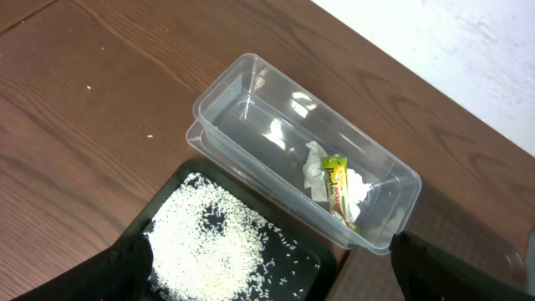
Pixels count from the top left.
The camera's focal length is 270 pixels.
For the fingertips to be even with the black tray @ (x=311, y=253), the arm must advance 23.7cm.
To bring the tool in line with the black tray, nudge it right.
